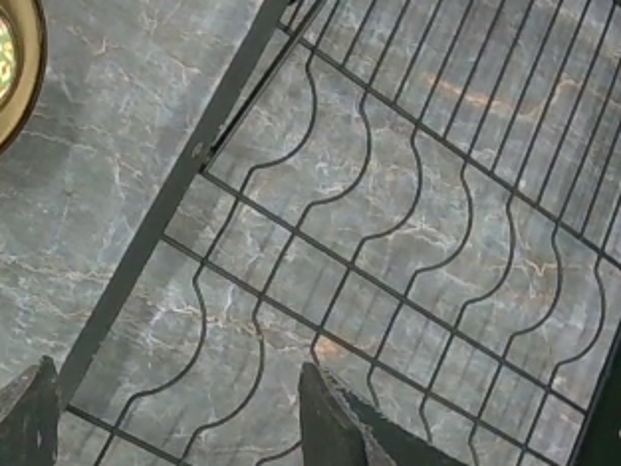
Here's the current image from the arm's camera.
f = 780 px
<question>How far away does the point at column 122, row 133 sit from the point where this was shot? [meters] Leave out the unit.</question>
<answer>0.380</answer>
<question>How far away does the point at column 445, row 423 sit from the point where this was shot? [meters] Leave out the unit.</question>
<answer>0.428</answer>
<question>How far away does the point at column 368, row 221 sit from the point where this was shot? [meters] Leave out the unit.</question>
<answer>0.433</answer>
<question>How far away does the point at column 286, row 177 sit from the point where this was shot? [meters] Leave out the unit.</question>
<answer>0.415</answer>
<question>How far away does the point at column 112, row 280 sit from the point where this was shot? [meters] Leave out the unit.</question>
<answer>0.340</answer>
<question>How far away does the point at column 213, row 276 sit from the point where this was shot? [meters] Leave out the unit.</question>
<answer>0.388</answer>
